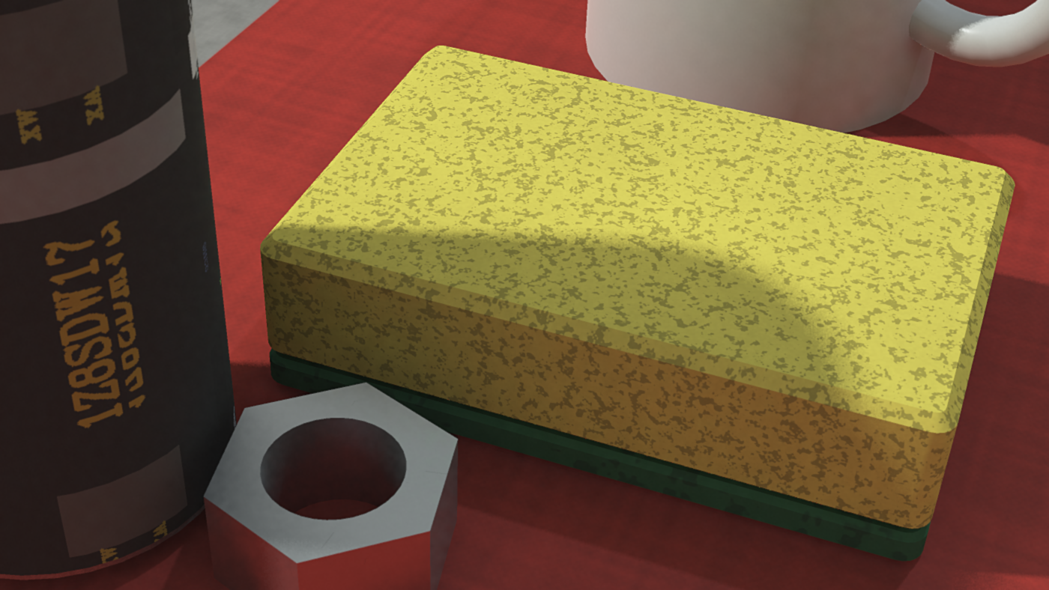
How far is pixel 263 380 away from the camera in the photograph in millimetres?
266

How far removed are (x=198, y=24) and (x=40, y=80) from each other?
188.1 centimetres

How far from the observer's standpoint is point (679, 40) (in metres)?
0.324

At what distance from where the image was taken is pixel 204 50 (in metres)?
1.950

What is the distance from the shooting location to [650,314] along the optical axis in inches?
9.34

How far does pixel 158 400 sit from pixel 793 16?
0.512 feet

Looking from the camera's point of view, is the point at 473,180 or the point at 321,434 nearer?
the point at 321,434

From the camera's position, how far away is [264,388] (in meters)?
0.265

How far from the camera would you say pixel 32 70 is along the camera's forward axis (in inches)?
7.03

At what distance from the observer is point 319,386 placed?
261 millimetres

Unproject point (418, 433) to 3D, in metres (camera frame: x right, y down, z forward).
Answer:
(-0.015, 0.020, 0.233)

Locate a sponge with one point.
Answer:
(649, 291)

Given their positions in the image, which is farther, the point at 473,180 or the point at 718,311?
the point at 473,180

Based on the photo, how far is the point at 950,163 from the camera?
0.892 ft

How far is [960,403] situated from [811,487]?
0.025 m

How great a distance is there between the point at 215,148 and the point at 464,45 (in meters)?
0.066

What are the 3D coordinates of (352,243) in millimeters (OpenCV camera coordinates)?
(-27, -8, 248)

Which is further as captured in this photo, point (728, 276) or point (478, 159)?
point (478, 159)
